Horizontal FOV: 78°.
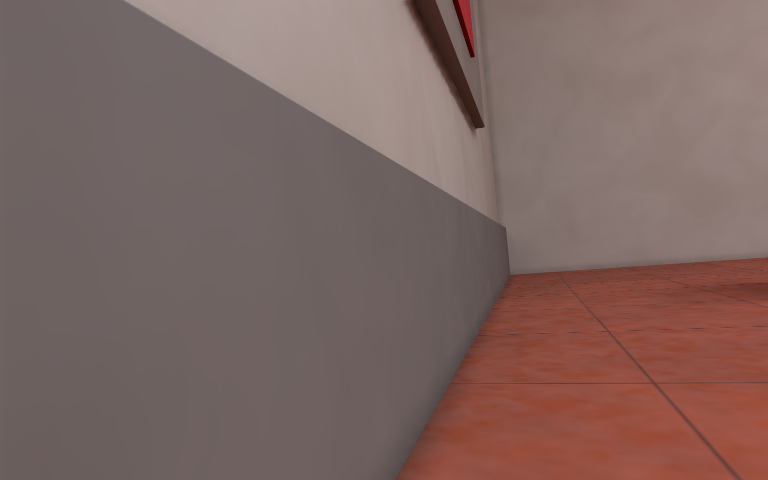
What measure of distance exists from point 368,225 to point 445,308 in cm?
35.3

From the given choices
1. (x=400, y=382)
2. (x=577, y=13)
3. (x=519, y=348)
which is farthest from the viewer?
(x=577, y=13)

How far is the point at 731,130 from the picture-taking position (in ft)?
8.90

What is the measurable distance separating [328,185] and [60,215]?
0.21 metres

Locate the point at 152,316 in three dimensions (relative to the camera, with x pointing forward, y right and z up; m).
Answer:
(0.171, -0.083, -0.027)

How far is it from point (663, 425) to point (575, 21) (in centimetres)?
304.2

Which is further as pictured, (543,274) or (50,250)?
(543,274)

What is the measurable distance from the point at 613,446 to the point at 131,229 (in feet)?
1.52

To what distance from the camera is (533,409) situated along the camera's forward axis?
571mm

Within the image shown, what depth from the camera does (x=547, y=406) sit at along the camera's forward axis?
57.7cm

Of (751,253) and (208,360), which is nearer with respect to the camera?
(208,360)

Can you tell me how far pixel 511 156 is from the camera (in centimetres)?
306.5

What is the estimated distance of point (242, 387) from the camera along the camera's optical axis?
0.22m

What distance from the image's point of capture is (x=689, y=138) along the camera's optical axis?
277.5 cm

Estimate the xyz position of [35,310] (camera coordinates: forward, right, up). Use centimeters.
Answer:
(13.2, -9.6, -1.9)

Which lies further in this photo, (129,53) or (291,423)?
(291,423)

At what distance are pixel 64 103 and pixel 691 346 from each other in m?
0.93

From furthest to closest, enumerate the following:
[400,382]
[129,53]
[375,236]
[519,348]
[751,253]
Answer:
[751,253] → [519,348] → [400,382] → [375,236] → [129,53]

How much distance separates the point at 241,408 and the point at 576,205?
9.912 ft

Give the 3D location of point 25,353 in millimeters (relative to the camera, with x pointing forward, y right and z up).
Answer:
(128, -96, -30)

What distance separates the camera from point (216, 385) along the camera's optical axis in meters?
0.20

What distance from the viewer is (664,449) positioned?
437 mm

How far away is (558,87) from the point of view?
2984mm
